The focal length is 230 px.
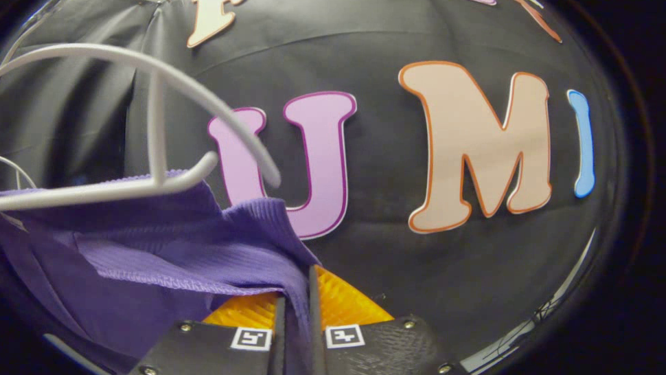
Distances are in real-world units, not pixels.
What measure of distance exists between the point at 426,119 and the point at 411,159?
7.3 centimetres

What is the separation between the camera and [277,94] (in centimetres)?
34.3

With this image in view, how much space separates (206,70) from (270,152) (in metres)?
0.284

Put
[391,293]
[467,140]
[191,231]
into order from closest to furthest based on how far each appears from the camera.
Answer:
1. [191,231]
2. [467,140]
3. [391,293]

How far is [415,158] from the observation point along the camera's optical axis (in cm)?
32.0

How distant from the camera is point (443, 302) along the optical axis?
35.7cm

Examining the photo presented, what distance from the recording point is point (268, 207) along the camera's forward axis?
0.119m

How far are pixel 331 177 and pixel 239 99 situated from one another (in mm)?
243

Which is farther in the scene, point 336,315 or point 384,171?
point 384,171

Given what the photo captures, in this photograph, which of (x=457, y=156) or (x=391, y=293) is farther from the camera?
(x=391, y=293)

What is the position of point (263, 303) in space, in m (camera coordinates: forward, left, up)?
(0.088, 0.030, -0.064)

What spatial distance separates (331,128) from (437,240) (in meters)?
0.279

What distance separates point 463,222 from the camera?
332mm

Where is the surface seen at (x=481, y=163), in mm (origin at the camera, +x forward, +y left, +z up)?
(299, -249, 39)

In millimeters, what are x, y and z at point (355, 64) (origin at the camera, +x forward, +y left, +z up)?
(306, -45, 224)

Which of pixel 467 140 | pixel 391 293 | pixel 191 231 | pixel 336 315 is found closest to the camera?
pixel 336 315

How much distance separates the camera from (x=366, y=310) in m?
0.086

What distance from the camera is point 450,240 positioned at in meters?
0.342

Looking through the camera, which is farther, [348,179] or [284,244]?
[348,179]

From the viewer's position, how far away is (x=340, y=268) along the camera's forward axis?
37.9cm

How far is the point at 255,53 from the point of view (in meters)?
0.336

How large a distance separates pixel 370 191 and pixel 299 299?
267 millimetres

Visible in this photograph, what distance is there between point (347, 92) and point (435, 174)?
0.659ft
